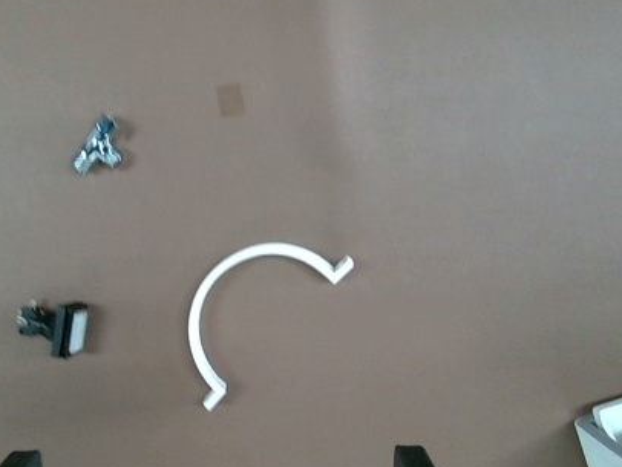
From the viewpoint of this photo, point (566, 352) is 60.3 cm away.
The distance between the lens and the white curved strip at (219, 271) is 56.6 cm.
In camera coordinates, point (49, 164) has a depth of 55.5 cm.
